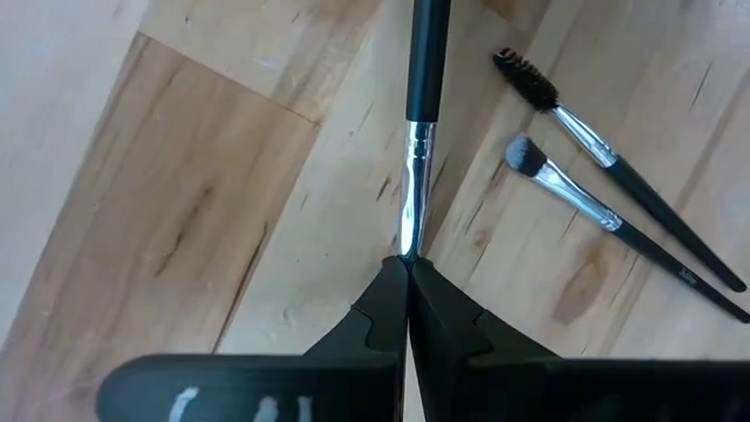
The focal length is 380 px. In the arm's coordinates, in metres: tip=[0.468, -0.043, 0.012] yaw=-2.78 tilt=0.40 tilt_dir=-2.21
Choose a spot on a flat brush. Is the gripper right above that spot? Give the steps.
Flat brush: pixel (586, 204)
Where the gripper would land: (408, 278)
Gap right in the image ≈ 0.061 m
Gap up in the image ≈ 0.020 m
Image right, in the arm's axes = (cos(yaw), sin(yaw)) = (cos(-2.78), sin(-2.78)) = (-0.935, -0.354)
Image up, in the arm's axes = (-sin(yaw), cos(yaw)) = (0.354, -0.935)
Move = gap right × image right + gap up × image up = 0.061 × (-0.935, -0.354) + 0.020 × (0.354, -0.935) = (-0.050, -0.040) m
Target = tip + move = (0.468, -0.043) + (-0.050, -0.040) = (0.418, -0.083) m
Distance to move = √((-0.050)² + (-0.040)²) = 0.064 m
Lined up (within 0.02 m)? 0.064 ≥ 0.02, so no
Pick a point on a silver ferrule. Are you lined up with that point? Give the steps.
Silver ferrule: pixel (409, 236)
Where the gripper would land: (408, 278)
Gap right in the image ≈ -0.002 m
Gap up in the image ≈ 0.014 m
Image right, in the arm's axes = (cos(yaw), sin(yaw)) = (cos(-2.78), sin(-2.78)) = (-0.935, -0.354)
Image up, in the arm's axes = (-sin(yaw), cos(yaw)) = (0.354, -0.935)
Move = gap right × image right + gap up × image up = -0.002 × (-0.935, -0.354) + 0.014 × (0.354, -0.935) = (0.007, -0.012) m
Target = tip + move = (0.468, -0.043) + (0.007, -0.012) = (0.475, -0.055) m
Distance to move = √(0.007² + (-0.012)²) = 0.014 m
Lined up (within 0.02 m)? 0.014 < 0.02, so yes
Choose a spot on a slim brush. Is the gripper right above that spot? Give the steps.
Slim brush: pixel (421, 70)
Where the gripper would land: (408, 278)
Gap right in the image ≈ -0.003 m
Gap up in the image ≈ 0.056 m
Image right, in the arm's axes = (cos(yaw), sin(yaw)) = (cos(-2.78), sin(-2.78)) = (-0.935, -0.354)
Image up, in the arm's axes = (-sin(yaw), cos(yaw)) = (0.354, -0.935)
Move = gap right × image right + gap up × image up = -0.003 × (-0.935, -0.354) + 0.056 × (0.354, -0.935) = (0.023, -0.051) m
Target = tip + move = (0.468, -0.043) + (0.023, -0.051) = (0.491, -0.094) m
Distance to move = √(0.023² + (-0.051)²) = 0.056 m
Lined up (within 0.02 m)? 0.056 ≥ 0.02, so no
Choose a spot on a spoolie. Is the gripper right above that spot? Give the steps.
Spoolie: pixel (550, 99)
Where the gripper would land: (408, 278)
Gap right in the image ≈ 0.039 m
Gap up in the image ≈ 0.052 m
Image right, in the arm's axes = (cos(yaw), sin(yaw)) = (cos(-2.78), sin(-2.78)) = (-0.935, -0.354)
Image up, in the arm's axes = (-sin(yaw), cos(yaw)) = (0.354, -0.935)
Move = gap right × image right + gap up × image up = 0.039 × (-0.935, -0.354) + 0.052 × (0.354, -0.935) = (-0.018, -0.062) m
Target = tip + move = (0.468, -0.043) + (-0.018, -0.062) = (0.450, -0.105) m
Distance to move = √((-0.018)² + (-0.062)²) = 0.065 m
Lined up (within 0.02 m)? 0.065 ≥ 0.02, so no
